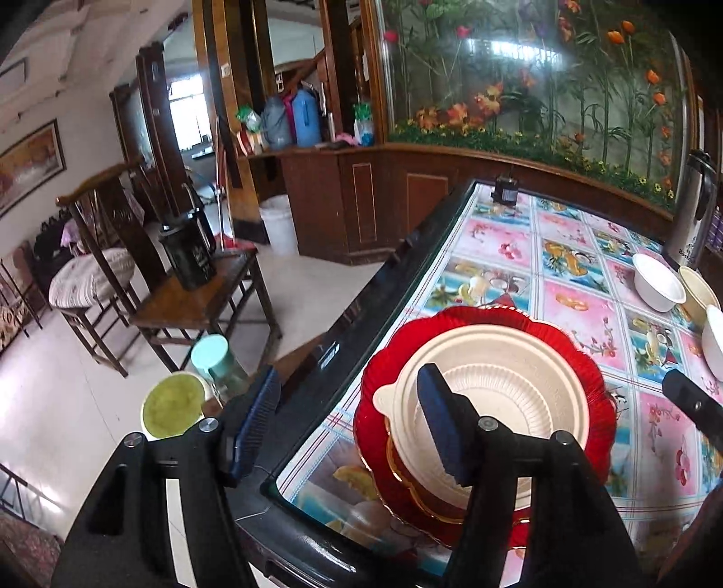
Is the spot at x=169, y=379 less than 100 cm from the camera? Yes
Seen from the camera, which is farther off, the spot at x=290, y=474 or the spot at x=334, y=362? spot at x=334, y=362
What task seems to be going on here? Possibly stacking or picking up dishes at a table
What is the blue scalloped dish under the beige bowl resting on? The scalloped dish is red, and it's on the patterned tablecloth.
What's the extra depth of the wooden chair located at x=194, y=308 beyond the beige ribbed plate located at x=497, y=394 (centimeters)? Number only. 59.7
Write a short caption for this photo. Gripper over a dining table in a wood-trimmed room
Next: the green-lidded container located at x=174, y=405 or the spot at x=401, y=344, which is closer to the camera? spot at x=401, y=344
